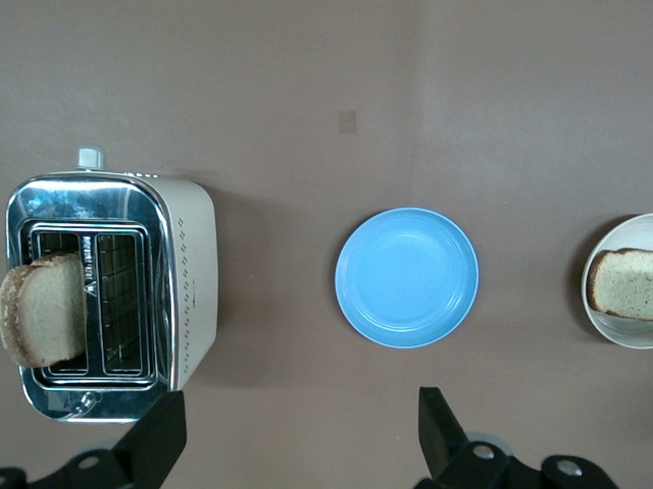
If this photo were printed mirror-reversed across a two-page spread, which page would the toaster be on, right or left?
right
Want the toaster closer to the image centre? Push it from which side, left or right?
left
